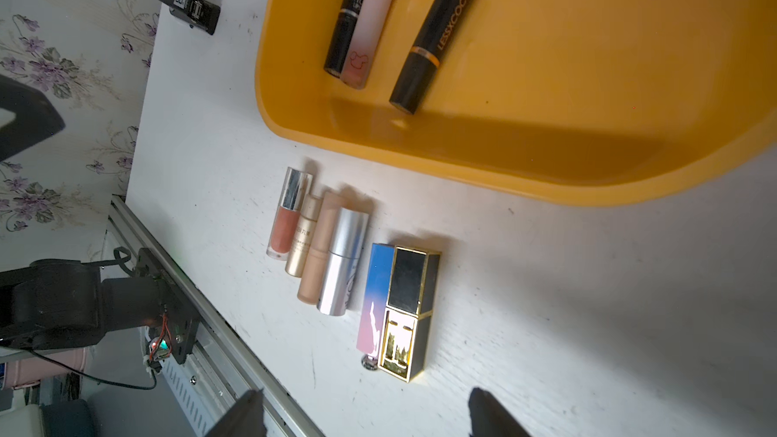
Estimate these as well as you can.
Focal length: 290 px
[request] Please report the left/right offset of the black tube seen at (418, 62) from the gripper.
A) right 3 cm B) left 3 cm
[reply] A
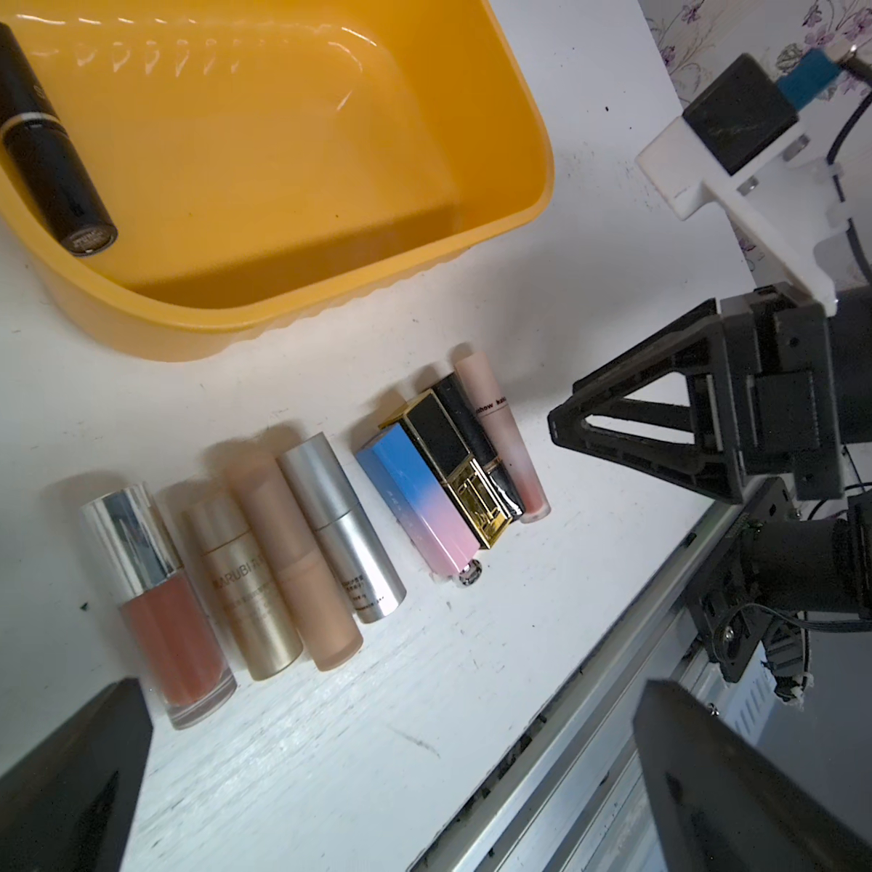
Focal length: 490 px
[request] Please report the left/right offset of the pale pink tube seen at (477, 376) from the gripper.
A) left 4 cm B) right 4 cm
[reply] B
